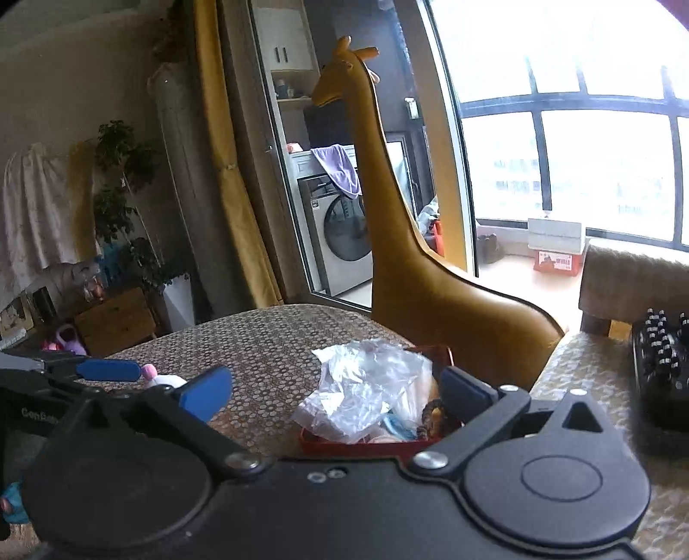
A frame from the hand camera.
[INFO] the point at (283, 184) depth value: 1.68m.
[INFO] the point at (387, 67) depth value: 2.15m.
[INFO] the point at (283, 91) depth value: 2.11m.
